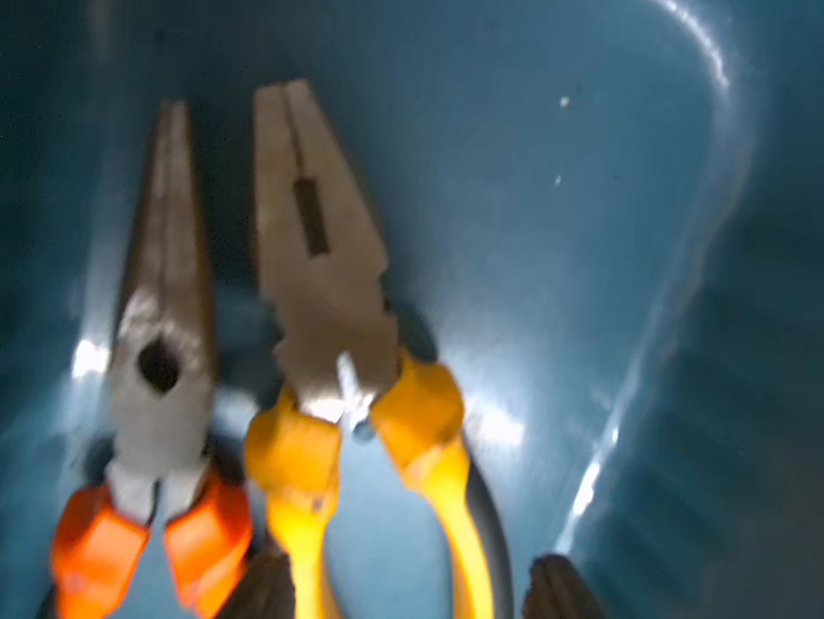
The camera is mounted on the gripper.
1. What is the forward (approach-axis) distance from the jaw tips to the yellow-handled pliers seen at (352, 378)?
That'd be 27mm.
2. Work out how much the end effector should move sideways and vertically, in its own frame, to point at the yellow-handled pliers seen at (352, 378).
Move the gripper 12mm left and 20mm up.
